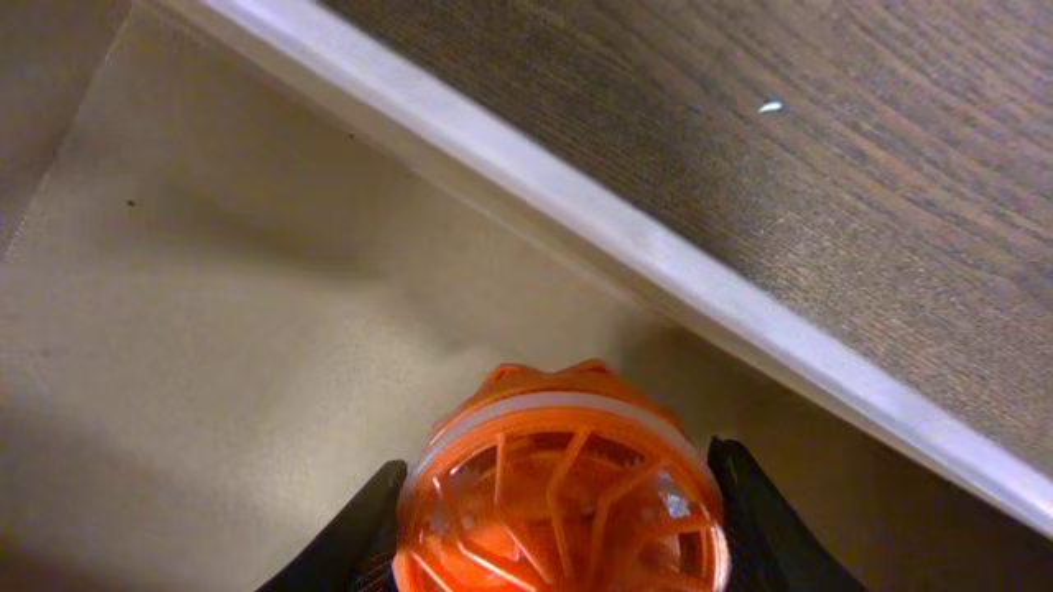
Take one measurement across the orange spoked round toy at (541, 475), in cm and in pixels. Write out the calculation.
Actual size ≈ 4.8 cm
Edges: (408, 477), (709, 474)
Size in pixels = √((709 − 408)² + (477 − 474)²) = 301 px
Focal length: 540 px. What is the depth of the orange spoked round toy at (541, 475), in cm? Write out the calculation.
Distance = focal length × actual size / size in pixels = 540 × 4.8 / 301 = 8.6 cm
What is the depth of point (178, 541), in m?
0.140
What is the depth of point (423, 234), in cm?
13.5
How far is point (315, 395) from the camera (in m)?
0.138
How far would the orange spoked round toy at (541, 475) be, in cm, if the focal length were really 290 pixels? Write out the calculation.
Distance = focal length × actual size / size in pixels = 290 × 4.8 / 301 = 4.6 cm
